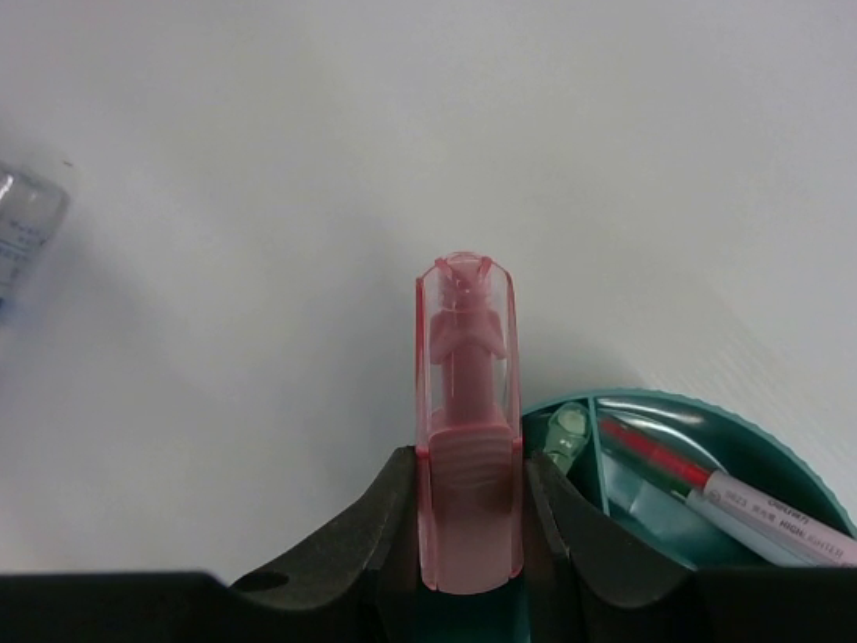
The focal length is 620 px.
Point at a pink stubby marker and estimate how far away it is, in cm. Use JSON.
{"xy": [469, 413], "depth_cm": 13.3}
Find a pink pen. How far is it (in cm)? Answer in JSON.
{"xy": [738, 501], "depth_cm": 18.5}
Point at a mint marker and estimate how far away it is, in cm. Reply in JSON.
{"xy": [565, 434], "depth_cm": 17.1}
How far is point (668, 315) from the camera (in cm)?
27.3
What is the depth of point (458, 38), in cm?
28.8
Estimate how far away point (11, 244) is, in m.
0.269
